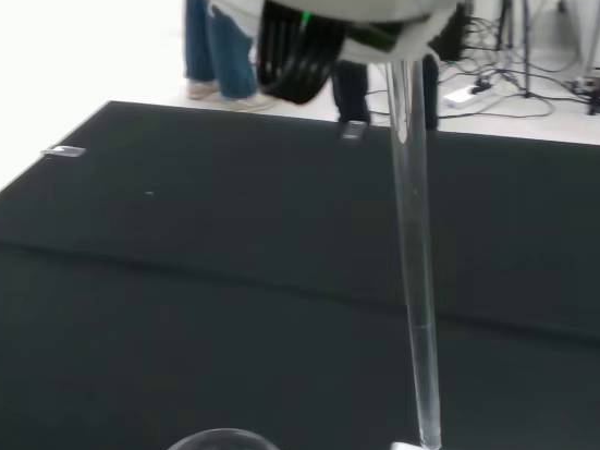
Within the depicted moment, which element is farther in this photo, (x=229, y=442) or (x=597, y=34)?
(x=597, y=34)

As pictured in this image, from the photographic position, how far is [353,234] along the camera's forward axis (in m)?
0.640

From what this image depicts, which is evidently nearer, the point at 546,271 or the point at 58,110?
the point at 546,271

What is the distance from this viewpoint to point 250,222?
659 mm

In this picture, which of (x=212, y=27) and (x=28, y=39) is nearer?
(x=212, y=27)

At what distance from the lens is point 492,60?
2955 mm

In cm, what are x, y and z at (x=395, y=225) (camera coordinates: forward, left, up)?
(65.2, -9.4, 0.0)

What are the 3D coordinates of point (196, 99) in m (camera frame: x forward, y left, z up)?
(2.568, 0.401, 0.487)

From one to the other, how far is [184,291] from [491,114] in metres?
2.218

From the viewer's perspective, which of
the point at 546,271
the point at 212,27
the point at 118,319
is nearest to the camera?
the point at 118,319

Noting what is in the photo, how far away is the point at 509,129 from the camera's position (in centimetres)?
248.1

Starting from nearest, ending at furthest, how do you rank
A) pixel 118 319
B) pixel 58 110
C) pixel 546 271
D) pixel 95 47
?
pixel 118 319
pixel 546 271
pixel 58 110
pixel 95 47

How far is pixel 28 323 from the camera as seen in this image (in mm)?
545

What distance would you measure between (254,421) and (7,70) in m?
2.814

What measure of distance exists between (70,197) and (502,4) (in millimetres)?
2699

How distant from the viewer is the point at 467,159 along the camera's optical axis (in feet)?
2.475

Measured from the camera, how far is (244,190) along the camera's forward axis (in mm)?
711

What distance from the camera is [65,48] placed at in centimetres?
306.5

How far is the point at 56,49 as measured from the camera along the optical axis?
10.021 feet

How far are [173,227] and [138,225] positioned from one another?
0.118 ft

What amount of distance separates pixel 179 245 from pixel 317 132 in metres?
0.268

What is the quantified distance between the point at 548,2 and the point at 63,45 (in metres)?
2.441

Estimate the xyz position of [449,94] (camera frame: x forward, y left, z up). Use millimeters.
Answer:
(2684, -597, 525)
